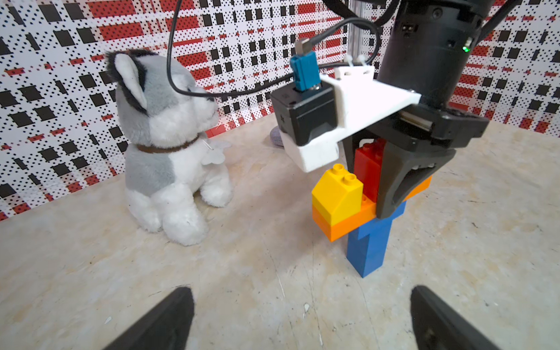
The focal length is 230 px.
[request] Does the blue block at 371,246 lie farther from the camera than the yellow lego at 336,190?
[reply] yes
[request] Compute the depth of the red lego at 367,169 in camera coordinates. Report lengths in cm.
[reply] 20.2 cm
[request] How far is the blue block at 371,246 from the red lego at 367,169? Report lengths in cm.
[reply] 8.8 cm
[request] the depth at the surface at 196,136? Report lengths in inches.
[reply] 12.7 in
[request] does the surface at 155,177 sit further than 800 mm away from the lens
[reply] no
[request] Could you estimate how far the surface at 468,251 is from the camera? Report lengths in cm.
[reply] 27.1 cm
